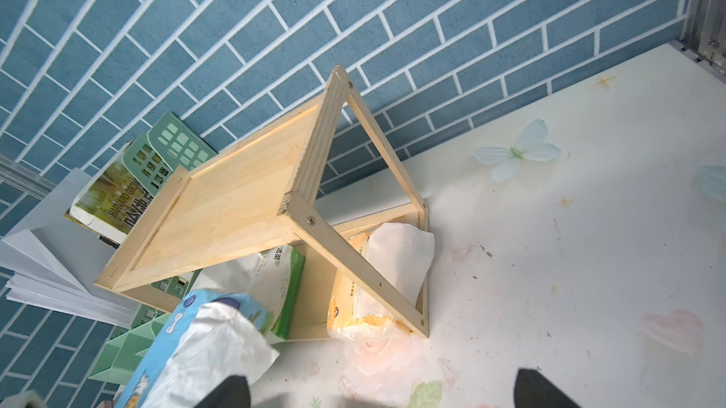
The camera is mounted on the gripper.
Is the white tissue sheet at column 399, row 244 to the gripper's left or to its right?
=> Right.
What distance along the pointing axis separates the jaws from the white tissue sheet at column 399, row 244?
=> 23.3 centimetres.
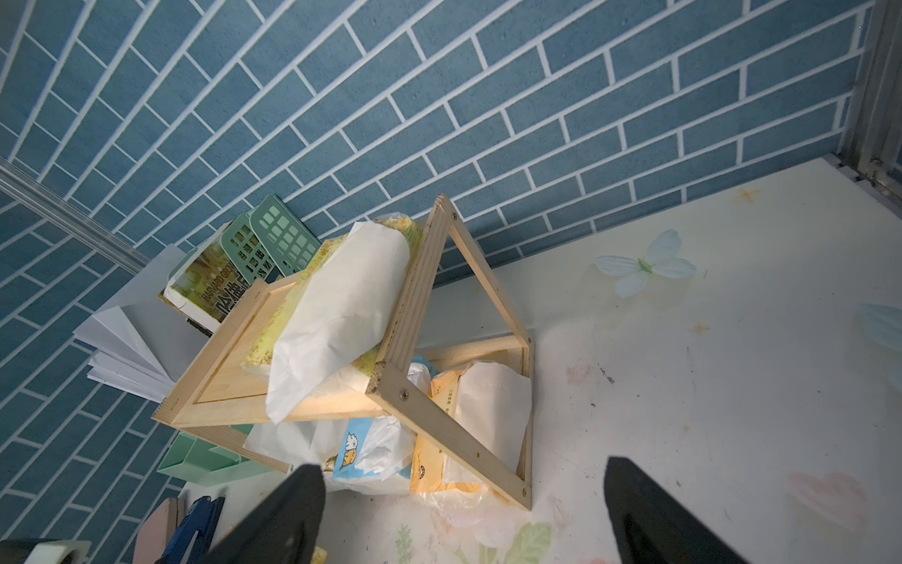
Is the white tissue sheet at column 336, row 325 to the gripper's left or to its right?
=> Left.
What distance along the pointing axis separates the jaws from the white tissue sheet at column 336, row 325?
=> 8.5 centimetres.
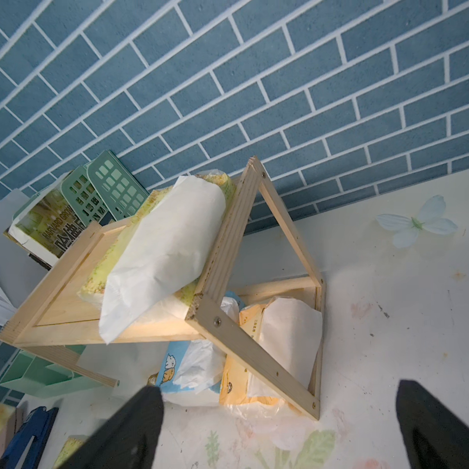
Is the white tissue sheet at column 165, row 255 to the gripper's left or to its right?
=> Left.
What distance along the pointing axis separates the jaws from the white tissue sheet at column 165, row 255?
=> 9.0 centimetres.
